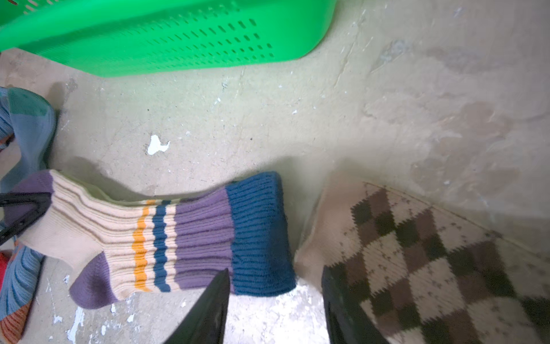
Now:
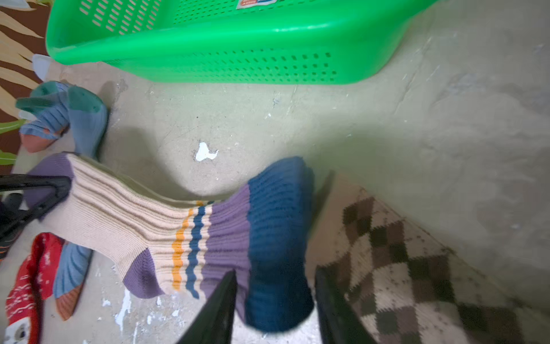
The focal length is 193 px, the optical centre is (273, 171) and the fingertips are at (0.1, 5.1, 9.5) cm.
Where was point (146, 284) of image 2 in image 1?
[96, 291]
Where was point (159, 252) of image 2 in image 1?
[116, 254]
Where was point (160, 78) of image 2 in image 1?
[109, 70]
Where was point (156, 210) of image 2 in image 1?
[107, 212]
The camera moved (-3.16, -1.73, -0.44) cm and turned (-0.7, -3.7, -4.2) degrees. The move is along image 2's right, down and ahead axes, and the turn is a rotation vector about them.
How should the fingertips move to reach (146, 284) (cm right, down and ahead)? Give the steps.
Match in image 1: (96, 291)
Lens distortion: small
Without the rotation = (96, 291) rotated by (0.7, 3.7, 4.2) degrees = (111, 269)
Disparity in x = 111 − 146 = -35 px
Pixels from centre = 111 − 273 = -162 px
Depth = (focal length × move right − pixels from centre × move ahead) / disparity = (193 × (-3.16) − (-162) × (-0.44)) / (-35) = (-609.88 − 71.28) / (-35) = -681.16 / (-35) = 19.5 cm
Right of the camera ≈ -12.9 cm
Down from the camera ≈ 10.7 cm
Offset = (right, down, depth) − fingertips = (-12.9, 10.7, 19.5) − (0.1, 5.1, 9.5) = (-13.0, 5.6, 10.0) cm
Between the fingers? no
